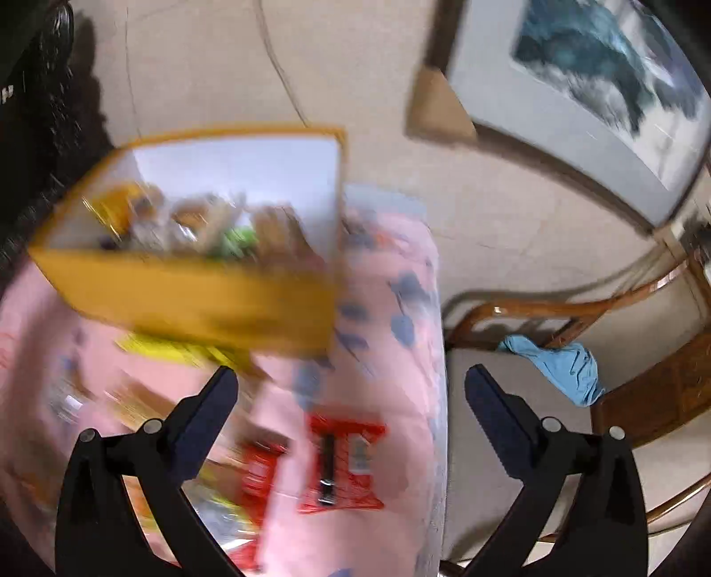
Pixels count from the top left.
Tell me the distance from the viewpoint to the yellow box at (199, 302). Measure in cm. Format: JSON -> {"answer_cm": 16.5}
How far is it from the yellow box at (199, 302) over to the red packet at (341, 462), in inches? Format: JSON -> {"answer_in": 5.9}
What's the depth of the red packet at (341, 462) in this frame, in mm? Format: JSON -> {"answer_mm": 168}
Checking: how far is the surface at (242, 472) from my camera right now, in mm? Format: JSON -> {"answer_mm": 168}
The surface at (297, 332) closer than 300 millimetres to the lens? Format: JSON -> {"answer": true}
